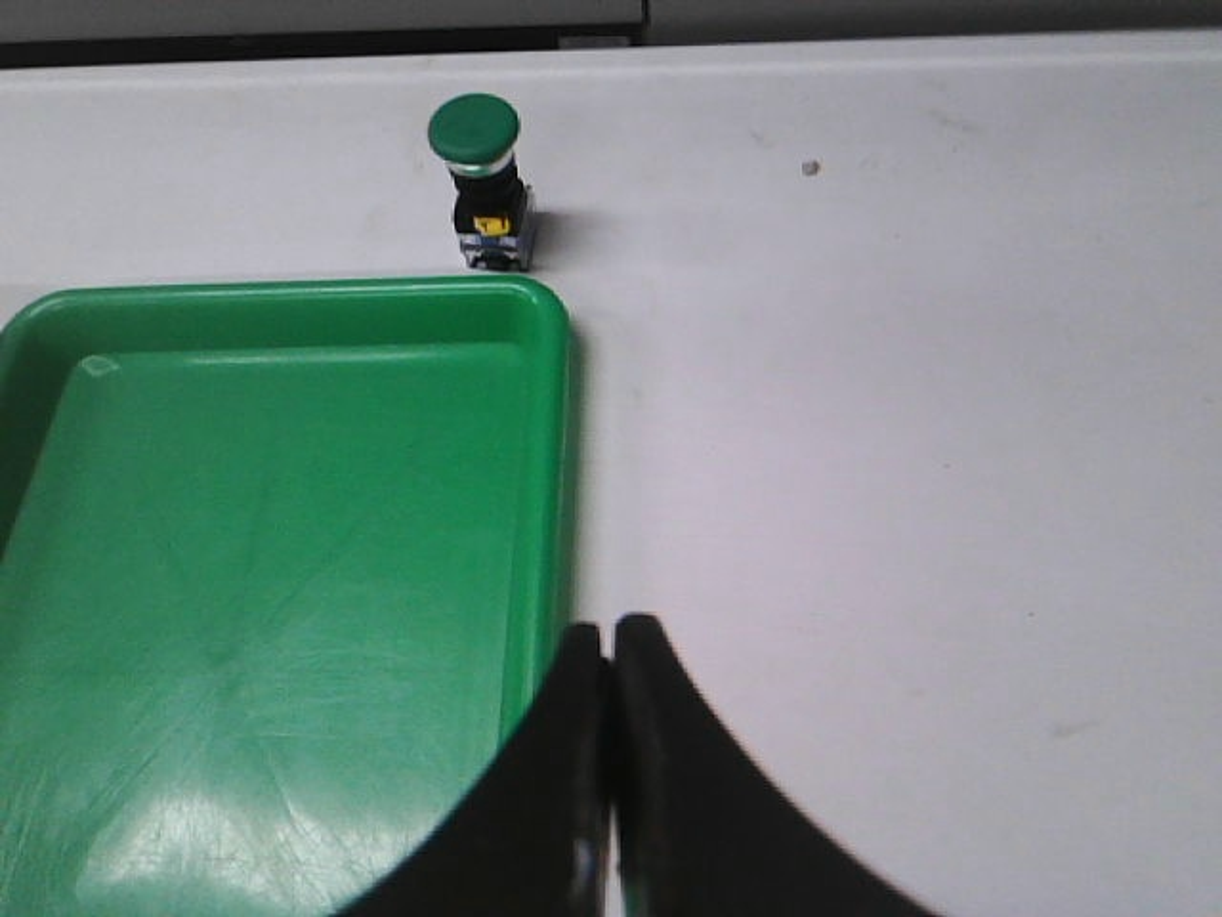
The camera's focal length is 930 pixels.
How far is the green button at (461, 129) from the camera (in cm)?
38.2
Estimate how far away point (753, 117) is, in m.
0.49
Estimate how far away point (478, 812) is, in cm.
7.4
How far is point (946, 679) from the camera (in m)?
0.34
